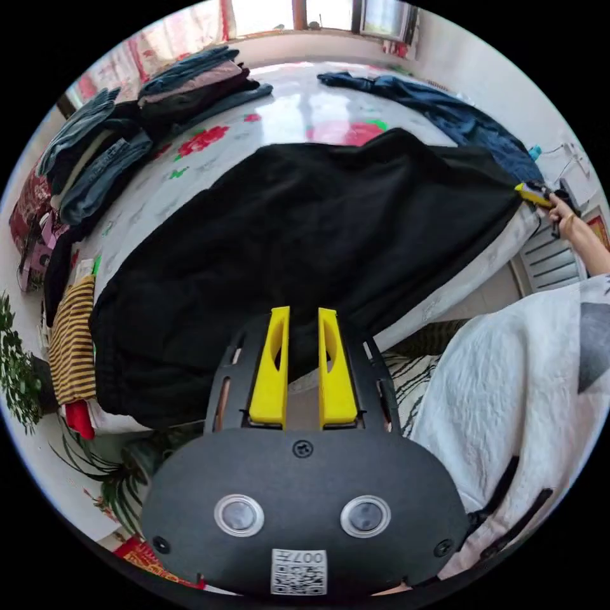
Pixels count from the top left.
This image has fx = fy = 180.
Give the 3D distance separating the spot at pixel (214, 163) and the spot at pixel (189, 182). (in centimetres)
6.7 centimetres.
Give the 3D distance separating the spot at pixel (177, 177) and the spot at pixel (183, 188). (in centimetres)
7.1 centimetres.
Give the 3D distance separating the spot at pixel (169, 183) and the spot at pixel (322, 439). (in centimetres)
52.2 centimetres.
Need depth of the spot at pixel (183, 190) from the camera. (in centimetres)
26.5 centimetres.
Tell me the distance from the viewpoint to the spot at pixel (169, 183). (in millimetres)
276 millimetres.
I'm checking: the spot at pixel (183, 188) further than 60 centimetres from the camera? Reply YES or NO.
NO.
